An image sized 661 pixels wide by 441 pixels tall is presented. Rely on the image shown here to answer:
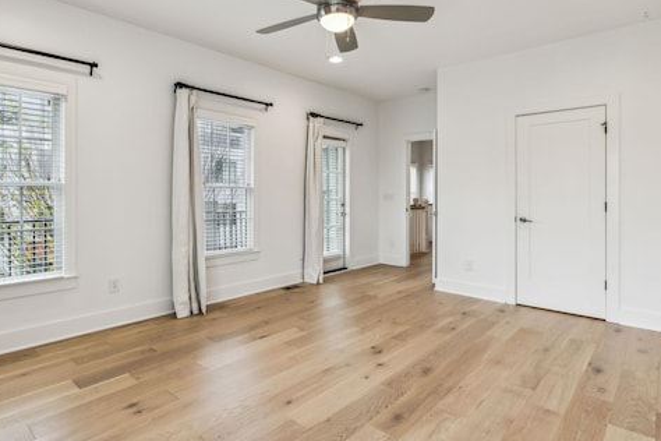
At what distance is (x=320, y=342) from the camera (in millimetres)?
3320

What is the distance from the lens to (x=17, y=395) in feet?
7.64

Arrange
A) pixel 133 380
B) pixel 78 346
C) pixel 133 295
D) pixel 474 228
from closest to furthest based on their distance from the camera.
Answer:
pixel 133 380
pixel 78 346
pixel 133 295
pixel 474 228

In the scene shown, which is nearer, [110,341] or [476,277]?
[110,341]

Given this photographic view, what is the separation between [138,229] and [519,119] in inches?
163

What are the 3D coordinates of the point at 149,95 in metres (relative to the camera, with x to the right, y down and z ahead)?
(-1.76, -1.22, 3.70)

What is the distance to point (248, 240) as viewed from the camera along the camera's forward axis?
4.83 m

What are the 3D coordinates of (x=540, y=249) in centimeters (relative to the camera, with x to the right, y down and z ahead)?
(221, 29, 443)

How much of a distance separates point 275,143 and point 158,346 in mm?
2808

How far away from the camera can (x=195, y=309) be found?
13.1 feet

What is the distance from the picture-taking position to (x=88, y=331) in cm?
336

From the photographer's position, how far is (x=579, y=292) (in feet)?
13.9

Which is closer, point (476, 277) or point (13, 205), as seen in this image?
point (13, 205)

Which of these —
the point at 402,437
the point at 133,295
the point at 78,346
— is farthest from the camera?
the point at 133,295

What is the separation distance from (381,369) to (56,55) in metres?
3.53

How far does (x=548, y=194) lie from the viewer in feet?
14.2

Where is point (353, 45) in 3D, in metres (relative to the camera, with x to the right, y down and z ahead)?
(0.17, -1.37, 3.08)

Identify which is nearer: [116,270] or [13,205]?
[13,205]

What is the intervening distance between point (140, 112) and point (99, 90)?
39 cm

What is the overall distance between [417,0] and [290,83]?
2.34m

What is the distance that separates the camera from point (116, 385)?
8.21 ft

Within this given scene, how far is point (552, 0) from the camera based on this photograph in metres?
3.28

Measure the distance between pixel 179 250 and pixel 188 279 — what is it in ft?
1.03
